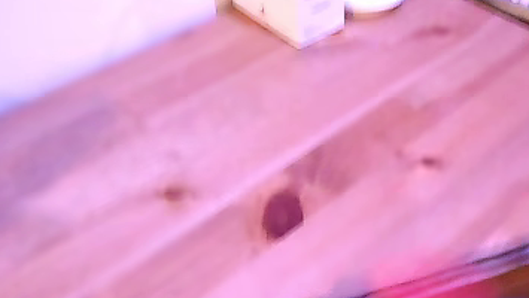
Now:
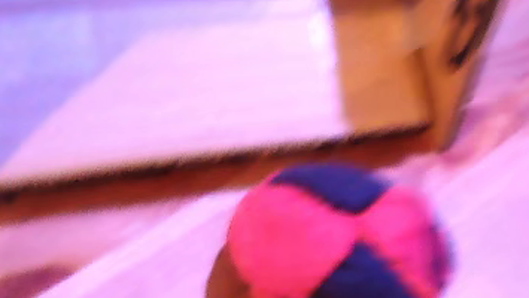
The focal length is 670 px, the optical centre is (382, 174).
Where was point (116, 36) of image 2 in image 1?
out of view
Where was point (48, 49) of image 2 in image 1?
out of view
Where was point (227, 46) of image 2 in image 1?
out of view
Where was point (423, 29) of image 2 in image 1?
out of view
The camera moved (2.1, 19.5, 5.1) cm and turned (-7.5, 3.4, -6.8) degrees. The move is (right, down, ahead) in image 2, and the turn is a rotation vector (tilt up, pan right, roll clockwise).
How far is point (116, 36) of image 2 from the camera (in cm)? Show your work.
Same point in image 1: out of view, so can't triangulate
Depth ≈ 19.6 cm
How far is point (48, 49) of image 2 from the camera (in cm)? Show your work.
Same point in image 1: out of view, so can't triangulate
Depth ≈ 19.0 cm
